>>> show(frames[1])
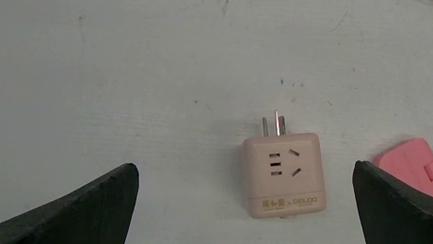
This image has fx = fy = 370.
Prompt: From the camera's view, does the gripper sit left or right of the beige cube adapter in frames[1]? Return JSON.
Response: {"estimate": "left"}

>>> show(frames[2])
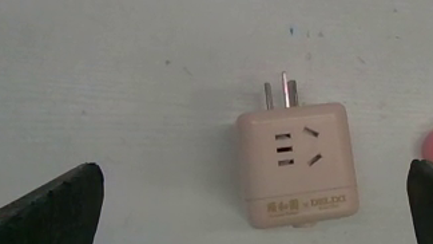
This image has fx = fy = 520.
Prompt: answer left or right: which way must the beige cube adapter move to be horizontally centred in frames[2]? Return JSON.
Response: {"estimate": "left"}

